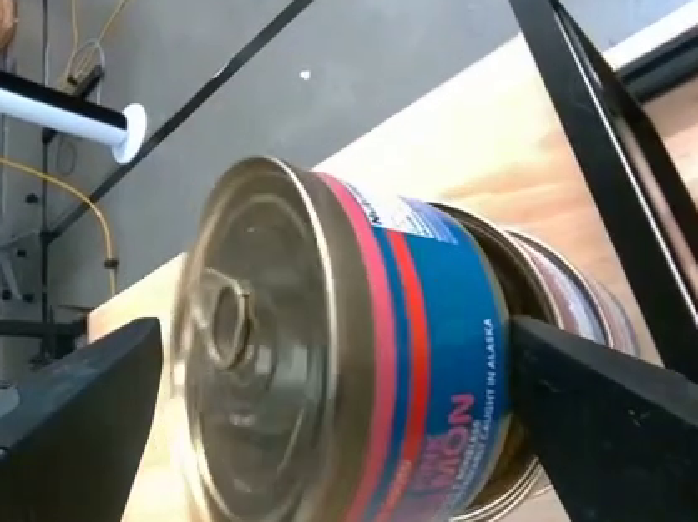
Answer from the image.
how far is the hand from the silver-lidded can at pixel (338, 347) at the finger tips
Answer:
Around 2.4 cm to the silver-lidded can at pixel (338, 347).
